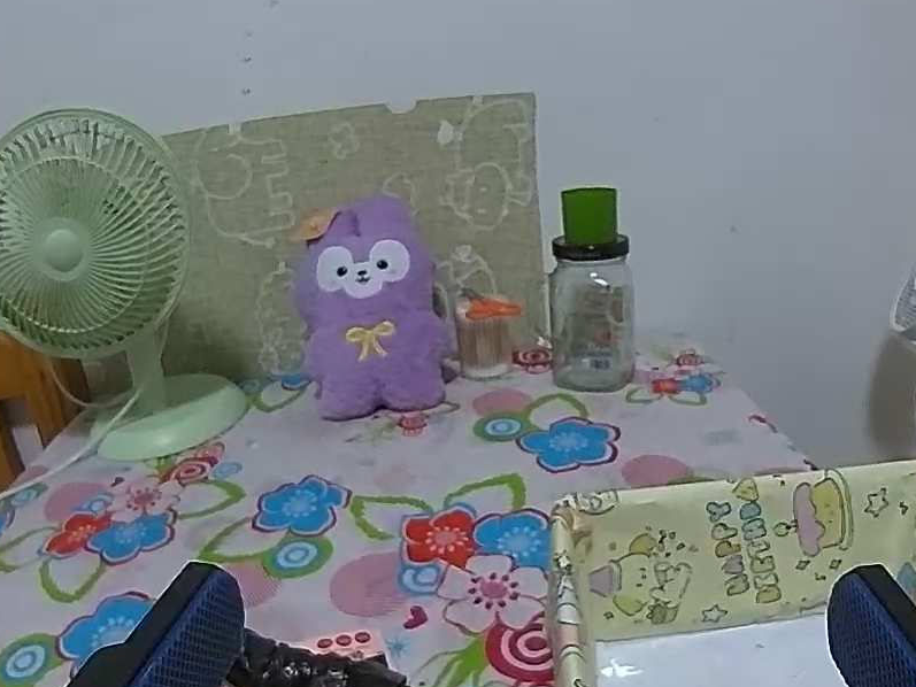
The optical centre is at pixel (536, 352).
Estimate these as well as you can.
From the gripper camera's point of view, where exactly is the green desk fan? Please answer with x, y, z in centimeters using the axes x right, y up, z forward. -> (-36.2, 12.9, 46.6)
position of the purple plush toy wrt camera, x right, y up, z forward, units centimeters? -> (-14.2, 2.1, 63.3)
